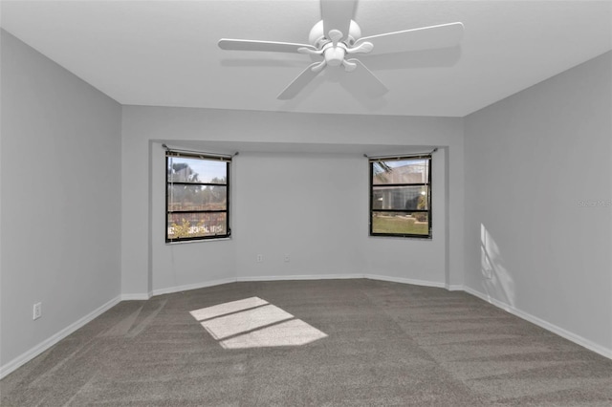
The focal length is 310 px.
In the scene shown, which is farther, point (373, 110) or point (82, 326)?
point (373, 110)

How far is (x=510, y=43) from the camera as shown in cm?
234

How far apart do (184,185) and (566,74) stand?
4.55 metres

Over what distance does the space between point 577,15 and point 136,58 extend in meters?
3.27

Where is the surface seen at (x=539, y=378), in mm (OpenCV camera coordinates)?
(1659, 1245, 2174)

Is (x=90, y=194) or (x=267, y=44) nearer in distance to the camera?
(x=267, y=44)

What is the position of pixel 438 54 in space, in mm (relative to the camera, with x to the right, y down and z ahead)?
(1094, -1229, 2531)

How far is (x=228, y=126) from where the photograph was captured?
13.2 ft

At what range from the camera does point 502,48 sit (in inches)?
95.1

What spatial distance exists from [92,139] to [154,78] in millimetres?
975

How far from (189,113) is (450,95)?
125 inches

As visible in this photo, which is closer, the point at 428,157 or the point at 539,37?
the point at 539,37

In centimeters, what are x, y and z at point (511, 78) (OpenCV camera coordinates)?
(201, -122, 300)

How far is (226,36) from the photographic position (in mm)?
2244

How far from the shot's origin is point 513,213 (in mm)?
3477

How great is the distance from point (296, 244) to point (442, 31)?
150 inches

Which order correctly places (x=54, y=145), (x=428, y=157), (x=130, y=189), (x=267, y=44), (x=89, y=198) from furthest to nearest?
1. (x=428, y=157)
2. (x=130, y=189)
3. (x=89, y=198)
4. (x=54, y=145)
5. (x=267, y=44)

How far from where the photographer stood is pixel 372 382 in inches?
83.9

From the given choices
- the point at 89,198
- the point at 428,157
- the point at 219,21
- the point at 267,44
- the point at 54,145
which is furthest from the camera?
the point at 428,157

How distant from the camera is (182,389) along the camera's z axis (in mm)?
2062

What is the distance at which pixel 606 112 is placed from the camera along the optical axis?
2.50 metres

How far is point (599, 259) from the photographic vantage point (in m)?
2.57

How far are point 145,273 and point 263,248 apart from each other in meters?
1.71
